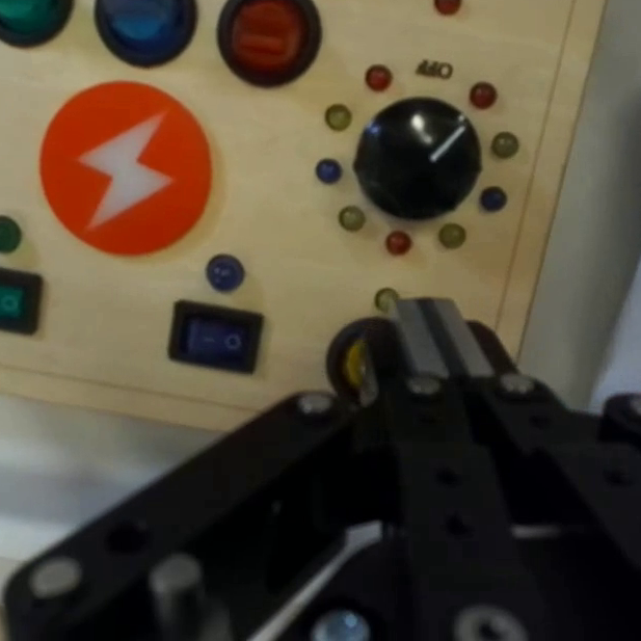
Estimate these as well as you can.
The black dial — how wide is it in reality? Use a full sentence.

A gripper closing on the black dial needs an opening of about 2.6cm.

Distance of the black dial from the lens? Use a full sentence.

By my estimate, the black dial is 16.0cm from the camera.

